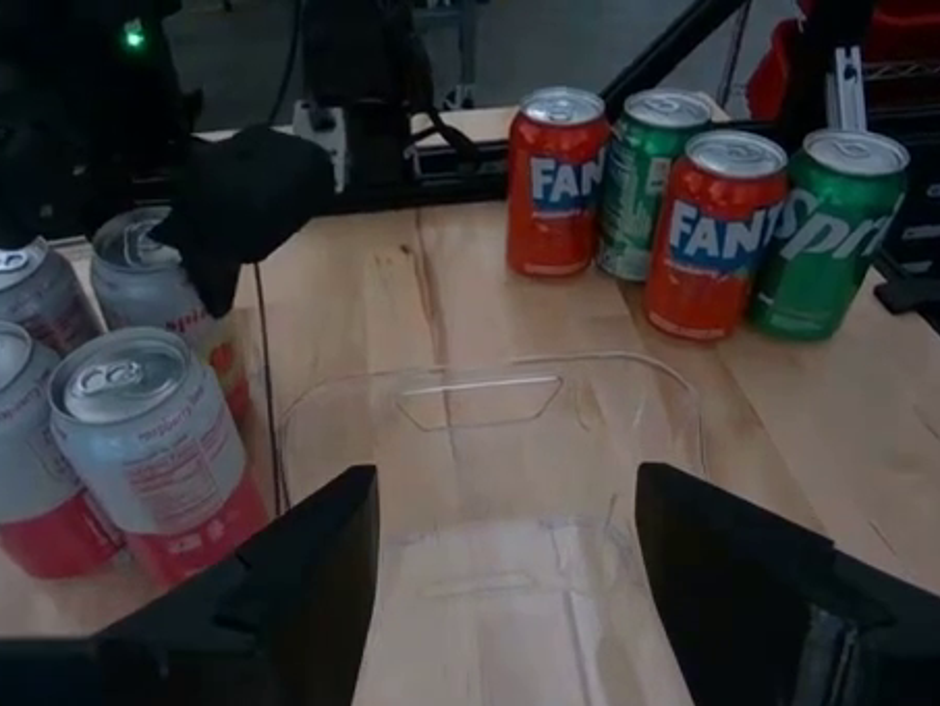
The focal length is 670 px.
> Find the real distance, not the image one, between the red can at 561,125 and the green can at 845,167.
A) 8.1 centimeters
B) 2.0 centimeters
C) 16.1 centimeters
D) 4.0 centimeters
C)
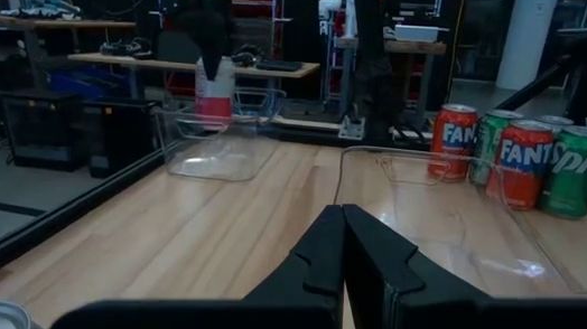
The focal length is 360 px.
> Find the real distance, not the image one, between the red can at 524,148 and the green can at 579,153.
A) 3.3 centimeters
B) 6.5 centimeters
B)
